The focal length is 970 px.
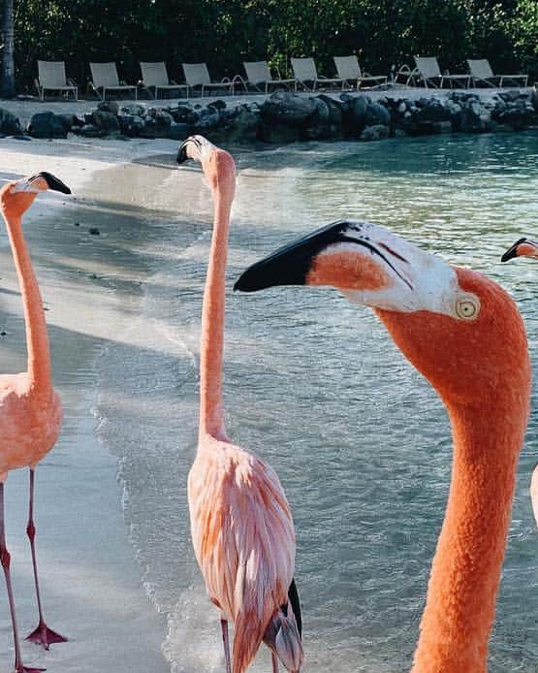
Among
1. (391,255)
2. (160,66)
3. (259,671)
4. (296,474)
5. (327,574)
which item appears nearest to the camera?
(391,255)

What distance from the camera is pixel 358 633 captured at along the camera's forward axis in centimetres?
490

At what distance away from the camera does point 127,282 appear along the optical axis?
11.3 metres

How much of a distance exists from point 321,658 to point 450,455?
266 centimetres

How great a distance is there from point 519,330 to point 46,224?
13195 millimetres

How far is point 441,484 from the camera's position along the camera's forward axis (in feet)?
22.0

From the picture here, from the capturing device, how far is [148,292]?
10.9m

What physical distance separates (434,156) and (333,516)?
63.4 feet

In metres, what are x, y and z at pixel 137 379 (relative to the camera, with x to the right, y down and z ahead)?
(-1.10, 0.36, 8.10)

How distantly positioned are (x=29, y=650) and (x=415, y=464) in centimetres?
348

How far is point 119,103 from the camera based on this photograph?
25.8 m

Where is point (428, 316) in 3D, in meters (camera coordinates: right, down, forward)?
(0.20, -0.02, 1.21)

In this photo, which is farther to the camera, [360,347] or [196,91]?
[196,91]

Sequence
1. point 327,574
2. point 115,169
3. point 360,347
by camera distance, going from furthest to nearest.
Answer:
1. point 115,169
2. point 360,347
3. point 327,574

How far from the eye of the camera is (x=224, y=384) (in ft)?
28.7

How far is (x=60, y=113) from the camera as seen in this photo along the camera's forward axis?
24432mm

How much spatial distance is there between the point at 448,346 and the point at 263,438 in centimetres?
617

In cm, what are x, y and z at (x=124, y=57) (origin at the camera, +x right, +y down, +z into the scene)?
(-455, -878, 3038)

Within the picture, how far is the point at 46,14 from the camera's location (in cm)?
2894

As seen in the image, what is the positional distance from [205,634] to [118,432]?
253cm

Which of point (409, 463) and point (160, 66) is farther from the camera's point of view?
point (160, 66)

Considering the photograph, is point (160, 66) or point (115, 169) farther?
point (160, 66)

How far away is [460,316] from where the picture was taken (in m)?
1.21
